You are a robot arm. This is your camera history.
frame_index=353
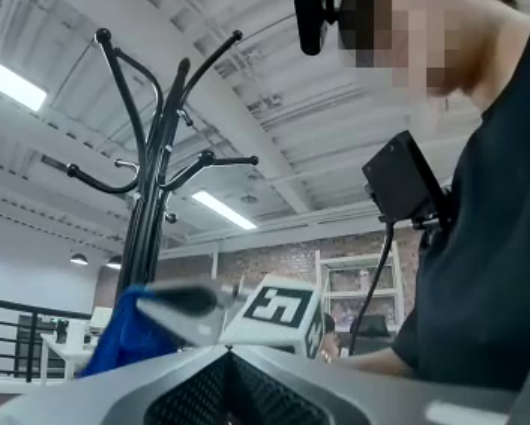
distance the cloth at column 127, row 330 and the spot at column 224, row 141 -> About 8.2 feet
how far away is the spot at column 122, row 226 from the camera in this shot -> About 13.9 feet
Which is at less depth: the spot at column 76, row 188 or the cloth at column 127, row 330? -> The cloth at column 127, row 330
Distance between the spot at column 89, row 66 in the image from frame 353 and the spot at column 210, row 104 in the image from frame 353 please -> About 3.8 feet
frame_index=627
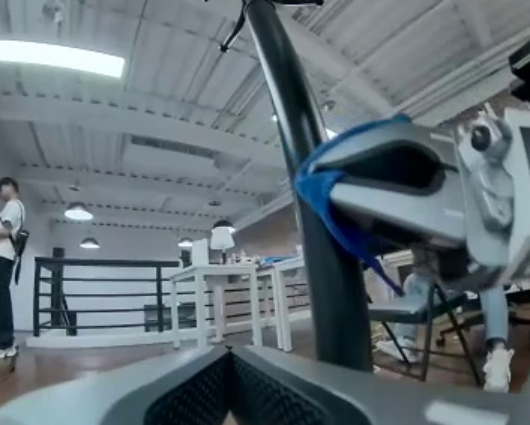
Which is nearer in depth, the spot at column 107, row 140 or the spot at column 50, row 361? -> The spot at column 50, row 361
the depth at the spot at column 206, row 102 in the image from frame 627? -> About 9.4 feet
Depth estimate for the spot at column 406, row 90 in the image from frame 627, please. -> About 10.1 feet
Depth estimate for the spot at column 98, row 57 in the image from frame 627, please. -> About 4.5 feet
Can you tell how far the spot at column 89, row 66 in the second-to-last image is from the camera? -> About 4.6 feet
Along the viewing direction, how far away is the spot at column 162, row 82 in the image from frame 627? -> About 7.8 feet
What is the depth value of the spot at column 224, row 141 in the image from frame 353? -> About 8.2 feet
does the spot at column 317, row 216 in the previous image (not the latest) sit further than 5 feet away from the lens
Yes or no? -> Yes
